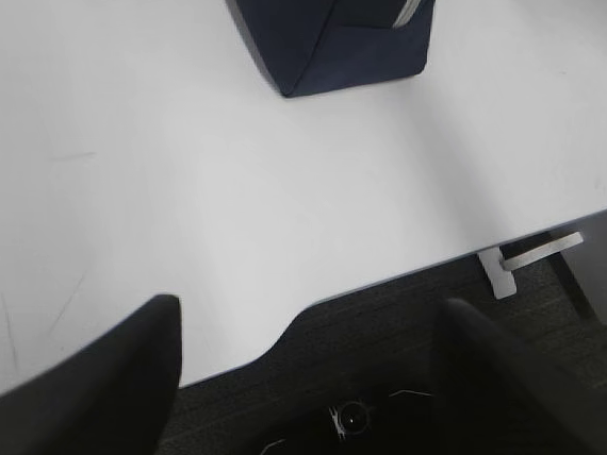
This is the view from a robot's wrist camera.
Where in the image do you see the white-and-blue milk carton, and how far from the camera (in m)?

There isn't a white-and-blue milk carton in this view.

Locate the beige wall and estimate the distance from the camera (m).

I don't see any beige wall in this image.

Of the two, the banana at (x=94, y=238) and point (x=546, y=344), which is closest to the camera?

The camera can't see the banana from here.

how far is it the bag at (x=335, y=35) to point (x=81, y=142)

Roughly 0.202 m in a straight line.

